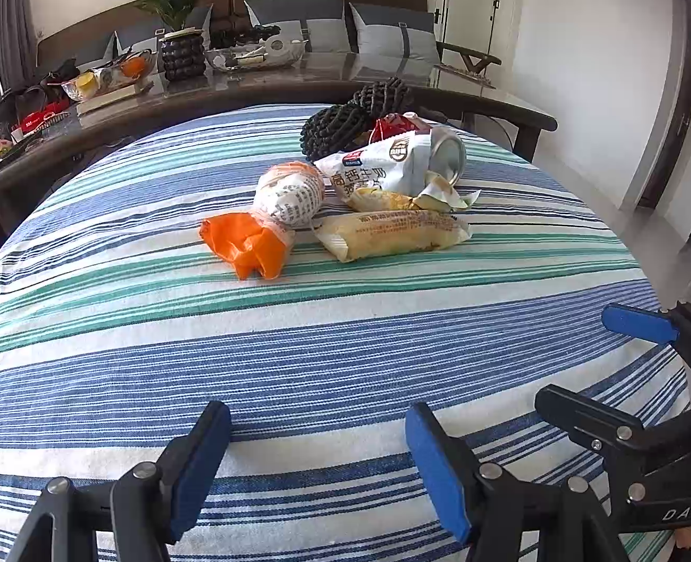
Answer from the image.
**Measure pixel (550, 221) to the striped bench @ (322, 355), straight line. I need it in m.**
Around 0.260 metres.

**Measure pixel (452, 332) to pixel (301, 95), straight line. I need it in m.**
Around 0.458 metres.

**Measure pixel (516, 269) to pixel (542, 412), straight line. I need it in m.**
Around 0.110 metres.

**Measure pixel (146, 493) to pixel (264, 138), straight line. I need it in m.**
Around 0.353 metres.

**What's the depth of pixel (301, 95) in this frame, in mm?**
It's roughly 455 millimetres from the lens.

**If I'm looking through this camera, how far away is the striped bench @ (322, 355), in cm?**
Roughly 14.0 centimetres from the viewpoint.

